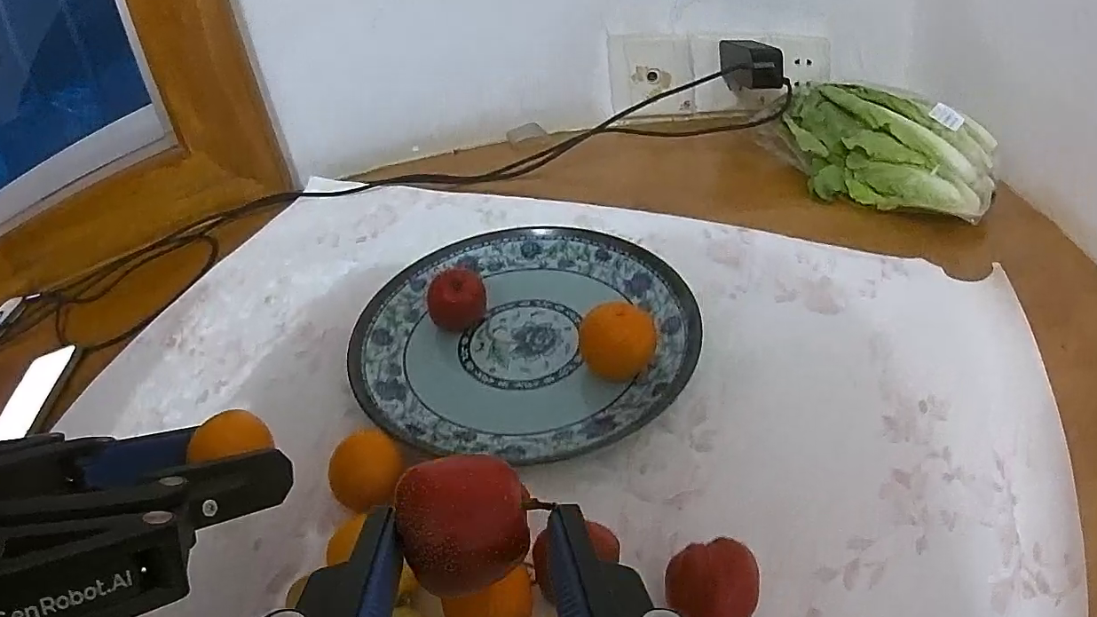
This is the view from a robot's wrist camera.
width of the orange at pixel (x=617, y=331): 0.035 m.
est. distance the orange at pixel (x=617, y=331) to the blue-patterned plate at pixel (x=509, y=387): 0.058 m.
